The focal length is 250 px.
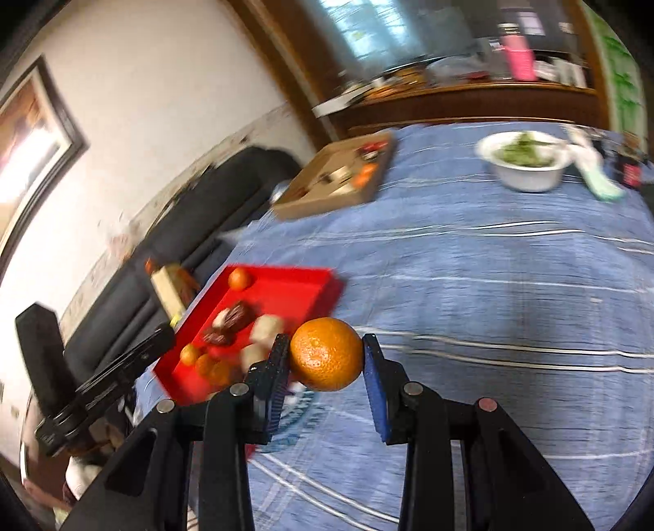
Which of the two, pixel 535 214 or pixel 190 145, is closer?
pixel 535 214

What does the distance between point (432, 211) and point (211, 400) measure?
13.04 inches

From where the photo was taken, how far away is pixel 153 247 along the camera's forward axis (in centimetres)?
100.8

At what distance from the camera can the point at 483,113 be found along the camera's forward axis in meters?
0.527

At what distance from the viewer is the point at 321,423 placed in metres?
0.192

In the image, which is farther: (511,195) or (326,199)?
(326,199)

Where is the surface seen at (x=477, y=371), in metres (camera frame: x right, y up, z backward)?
(0.118, -0.076, -0.160)

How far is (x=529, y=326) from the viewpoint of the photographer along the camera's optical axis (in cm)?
15.7

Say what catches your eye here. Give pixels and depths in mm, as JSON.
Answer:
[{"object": "red tray", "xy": [294, 286], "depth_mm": 338}, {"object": "blue striped cloth", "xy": [511, 294], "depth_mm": 185}, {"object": "orange", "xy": [327, 354], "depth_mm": 97}]

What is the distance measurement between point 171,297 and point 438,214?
1.024m

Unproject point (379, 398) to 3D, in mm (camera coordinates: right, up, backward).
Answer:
(18, -41, -75)

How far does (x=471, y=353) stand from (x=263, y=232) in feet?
1.429

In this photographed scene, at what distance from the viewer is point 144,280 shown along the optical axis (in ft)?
3.172

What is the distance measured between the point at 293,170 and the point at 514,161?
4.036 feet

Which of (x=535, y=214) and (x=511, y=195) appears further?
(x=511, y=195)

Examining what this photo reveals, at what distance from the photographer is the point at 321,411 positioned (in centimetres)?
20.0

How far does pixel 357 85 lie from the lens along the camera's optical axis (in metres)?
0.920

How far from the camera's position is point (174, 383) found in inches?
12.05
